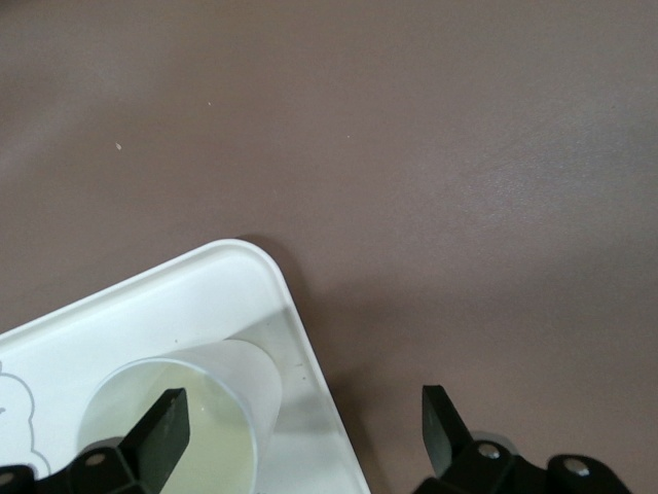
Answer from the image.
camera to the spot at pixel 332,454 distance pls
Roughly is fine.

23cm

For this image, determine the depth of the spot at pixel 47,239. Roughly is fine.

25cm

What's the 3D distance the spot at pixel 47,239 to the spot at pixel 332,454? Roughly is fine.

22cm

